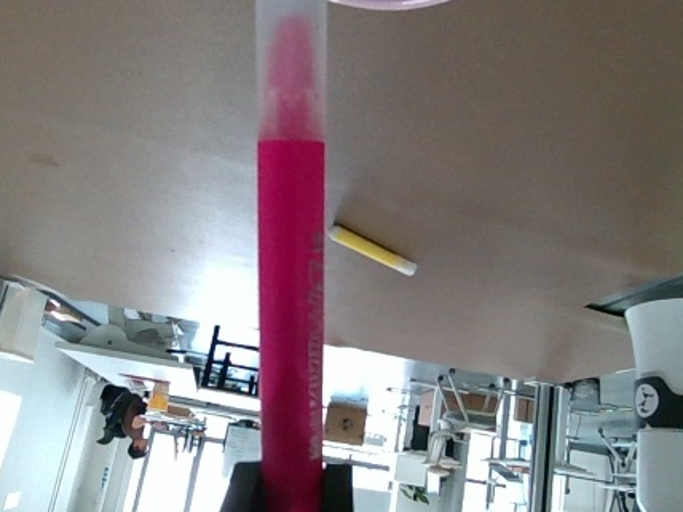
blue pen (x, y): Not in view.
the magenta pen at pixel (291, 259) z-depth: 13.1 centimeters.
